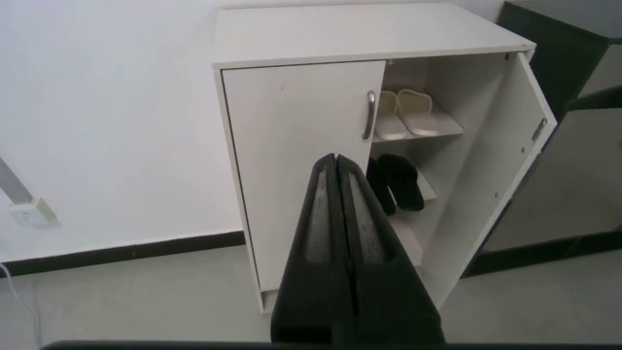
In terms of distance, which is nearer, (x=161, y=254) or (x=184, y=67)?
(x=184, y=67)

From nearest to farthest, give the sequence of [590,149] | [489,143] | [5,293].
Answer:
1. [489,143]
2. [590,149]
3. [5,293]

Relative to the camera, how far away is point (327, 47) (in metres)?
0.508

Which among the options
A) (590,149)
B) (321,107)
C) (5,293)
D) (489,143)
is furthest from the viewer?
(5,293)

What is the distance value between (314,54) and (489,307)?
1092mm

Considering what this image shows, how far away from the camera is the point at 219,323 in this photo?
3.128 ft

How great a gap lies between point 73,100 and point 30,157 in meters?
0.208

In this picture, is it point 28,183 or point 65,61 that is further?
point 28,183

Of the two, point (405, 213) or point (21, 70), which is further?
point (405, 213)

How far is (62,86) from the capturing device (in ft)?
2.202

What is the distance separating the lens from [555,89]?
0.684 metres

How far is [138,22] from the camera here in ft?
2.048

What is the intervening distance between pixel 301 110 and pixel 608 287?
144.1 centimetres

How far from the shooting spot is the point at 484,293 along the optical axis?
113.5 centimetres

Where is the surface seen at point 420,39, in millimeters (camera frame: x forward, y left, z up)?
(547, -193, 245)

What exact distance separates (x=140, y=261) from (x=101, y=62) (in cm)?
67.6

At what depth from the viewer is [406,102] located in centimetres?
76.8

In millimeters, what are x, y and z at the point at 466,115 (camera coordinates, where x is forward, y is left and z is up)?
(708, -355, 146)

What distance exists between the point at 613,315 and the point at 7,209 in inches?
77.89

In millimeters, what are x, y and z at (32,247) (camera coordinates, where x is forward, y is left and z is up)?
(958, 853, -209)

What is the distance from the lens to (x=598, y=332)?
1.079 meters

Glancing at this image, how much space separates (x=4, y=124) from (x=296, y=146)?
677 millimetres

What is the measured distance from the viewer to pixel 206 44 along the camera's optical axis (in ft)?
2.214
